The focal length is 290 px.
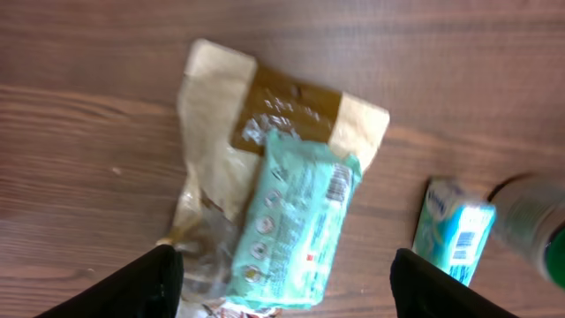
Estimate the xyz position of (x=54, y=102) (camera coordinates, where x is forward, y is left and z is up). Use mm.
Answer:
(216, 175, 44)

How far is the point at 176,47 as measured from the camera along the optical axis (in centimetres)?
20.7

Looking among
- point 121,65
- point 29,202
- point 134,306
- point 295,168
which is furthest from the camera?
point 29,202

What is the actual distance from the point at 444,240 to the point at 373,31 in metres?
0.161

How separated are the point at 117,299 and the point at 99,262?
0.242m

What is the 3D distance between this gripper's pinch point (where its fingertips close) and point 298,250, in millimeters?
115

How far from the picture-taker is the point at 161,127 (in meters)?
0.224

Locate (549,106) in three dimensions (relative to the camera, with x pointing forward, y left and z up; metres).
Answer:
(0.226, -0.212, 0.042)

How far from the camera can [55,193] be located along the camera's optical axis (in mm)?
238

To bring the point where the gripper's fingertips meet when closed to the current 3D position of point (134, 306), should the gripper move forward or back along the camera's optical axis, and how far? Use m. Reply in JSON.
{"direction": "back", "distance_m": 0.022}

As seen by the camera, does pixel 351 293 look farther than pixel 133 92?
Yes

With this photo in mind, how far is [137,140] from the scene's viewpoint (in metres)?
0.227

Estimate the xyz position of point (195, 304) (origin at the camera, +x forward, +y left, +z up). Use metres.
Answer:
(0.237, 0.073, -0.120)

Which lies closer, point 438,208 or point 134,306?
point 134,306

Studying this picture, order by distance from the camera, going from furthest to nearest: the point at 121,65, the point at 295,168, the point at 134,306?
the point at 121,65 > the point at 295,168 > the point at 134,306

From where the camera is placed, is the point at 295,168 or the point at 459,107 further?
the point at 459,107

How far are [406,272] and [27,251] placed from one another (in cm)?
31.9

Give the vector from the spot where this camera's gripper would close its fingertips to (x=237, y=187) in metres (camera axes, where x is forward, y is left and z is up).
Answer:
(0.102, 0.031, 0.015)

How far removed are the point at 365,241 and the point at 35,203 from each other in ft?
0.944

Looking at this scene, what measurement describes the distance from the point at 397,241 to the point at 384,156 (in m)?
0.083

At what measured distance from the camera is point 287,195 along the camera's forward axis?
19.1 cm

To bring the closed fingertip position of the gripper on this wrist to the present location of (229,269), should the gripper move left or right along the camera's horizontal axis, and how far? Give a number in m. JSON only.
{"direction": "left", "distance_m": 0.037}

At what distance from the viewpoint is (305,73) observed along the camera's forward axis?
215mm

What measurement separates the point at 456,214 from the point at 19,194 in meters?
0.344

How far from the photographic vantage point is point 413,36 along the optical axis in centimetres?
20.9

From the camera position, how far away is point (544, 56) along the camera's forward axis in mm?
215

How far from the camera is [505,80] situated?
0.220m
